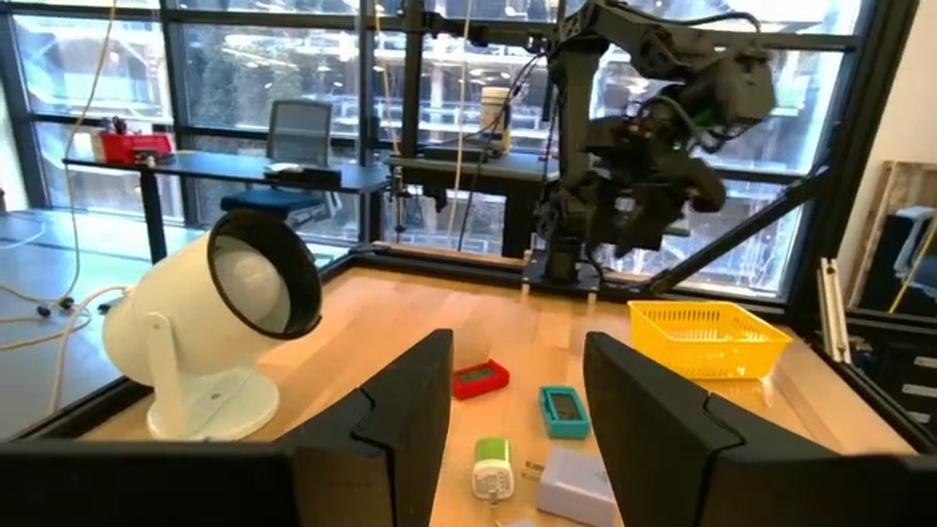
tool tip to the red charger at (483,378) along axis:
12.8 inches
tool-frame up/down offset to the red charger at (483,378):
8.6 inches down
